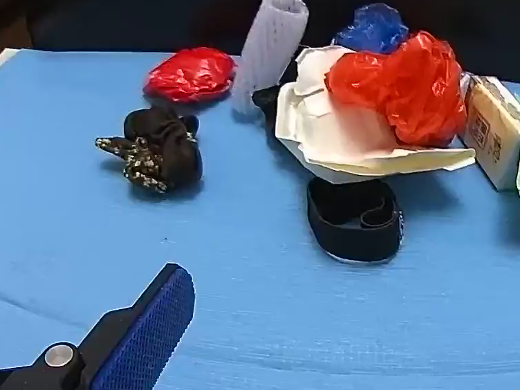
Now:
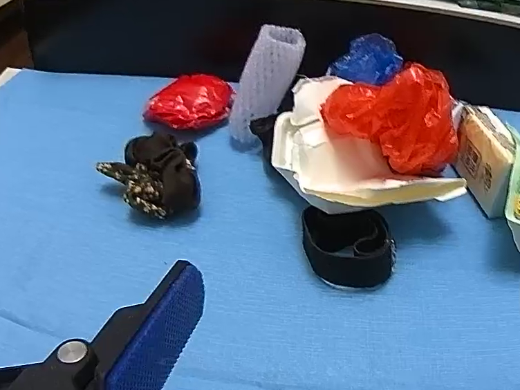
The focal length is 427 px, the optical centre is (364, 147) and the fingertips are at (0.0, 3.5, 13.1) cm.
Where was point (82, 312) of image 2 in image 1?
[82, 292]
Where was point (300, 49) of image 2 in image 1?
[303, 18]
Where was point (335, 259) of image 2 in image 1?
[342, 231]
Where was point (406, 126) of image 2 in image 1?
[414, 95]
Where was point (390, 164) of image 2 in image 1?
[396, 134]
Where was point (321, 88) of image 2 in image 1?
[325, 57]
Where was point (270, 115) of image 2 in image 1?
[272, 86]
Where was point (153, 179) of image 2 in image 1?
[153, 152]
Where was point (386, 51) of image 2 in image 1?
[391, 20]
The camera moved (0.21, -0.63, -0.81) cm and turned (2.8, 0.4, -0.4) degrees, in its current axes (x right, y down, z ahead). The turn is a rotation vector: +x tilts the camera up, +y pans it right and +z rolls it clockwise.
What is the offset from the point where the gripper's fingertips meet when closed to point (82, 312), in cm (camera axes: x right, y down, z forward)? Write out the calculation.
Same point in image 1: (82, 292)
Lens distortion: too large to triangulate
Depth ≈ 19.3 cm
Right of the camera ≈ -16.3 cm
Down from the camera ≈ 9.5 cm
From the fingertips = (right, down, depth) - fingertips = (-16.3, 9.5, 19.3) - (0.0, 3.5, 13.1) = (-16.3, 6.0, 6.2) cm
Between the fingers? no
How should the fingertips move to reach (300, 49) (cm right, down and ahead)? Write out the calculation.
Same point in image 1: (303, 18)
Lens distortion: small
Corrected for the turn = (303, 18) rotated by (-2.8, -0.4, 0.4) degrees = (302, 40)
Disparity in y = 40 - 49 = -9 px, too small to triangulate
Depth ≈ 31.8 cm
Right of the camera ≈ -4.9 cm
Down from the camera ≈ -7.5 cm
From the fingertips = (right, down, depth) - fingertips = (-4.9, -7.5, 31.8) - (0.0, 3.5, 13.1) = (-4.9, -11.0, 18.7) cm
Between the fingers? no
